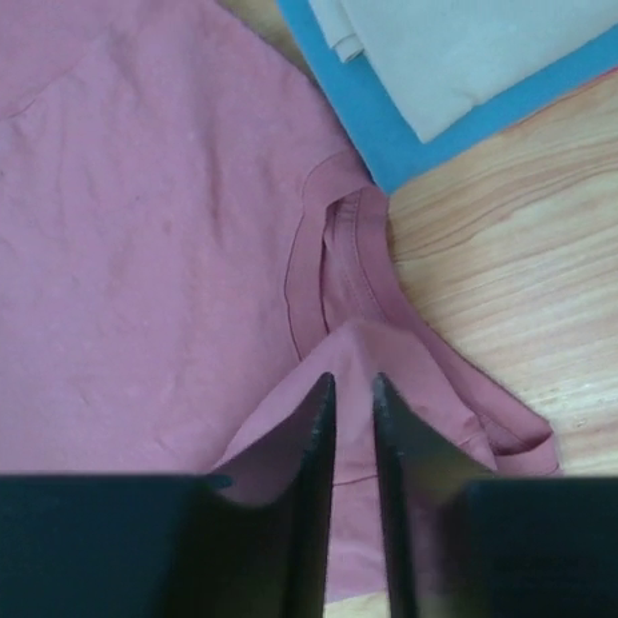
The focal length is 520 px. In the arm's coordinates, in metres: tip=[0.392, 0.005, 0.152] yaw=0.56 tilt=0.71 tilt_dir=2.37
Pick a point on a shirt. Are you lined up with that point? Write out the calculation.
Shirt: at (111, 240)
Going straight down, the gripper lands at: (405, 315)
Error right in the picture: about -0.174 m
Error up in the picture: about 0.038 m
Picture right, in the arm's axes = (cos(yaw), sin(yaw)) = (cos(0.56), sin(0.56)) = (0.847, 0.531)
Picture up, in the arm's axes = (-sin(yaw), cos(yaw)) = (-0.531, 0.847)
Move = error right * picture right + error up * picture up = -0.174 * (0.847, 0.531) + 0.038 * (-0.531, 0.847) = (-0.168, -0.060) m
Target = tip + move = (0.392, 0.005) + (-0.168, -0.060) = (0.224, -0.055) m
Distance to move = sqrt((-0.168)^2 + (-0.060)^2) = 0.178 m
Lined up (within 0.02 m)? 0.178 >= 0.02, so no
